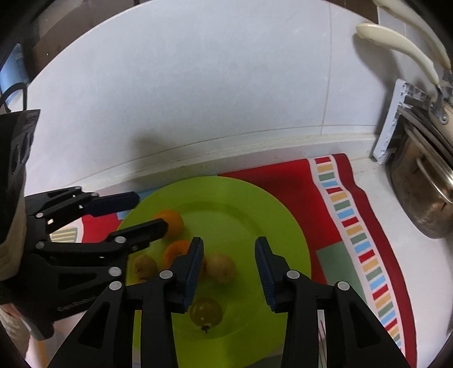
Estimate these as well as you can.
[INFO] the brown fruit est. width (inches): 1
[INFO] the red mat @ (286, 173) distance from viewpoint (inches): 9
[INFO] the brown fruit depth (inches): 5
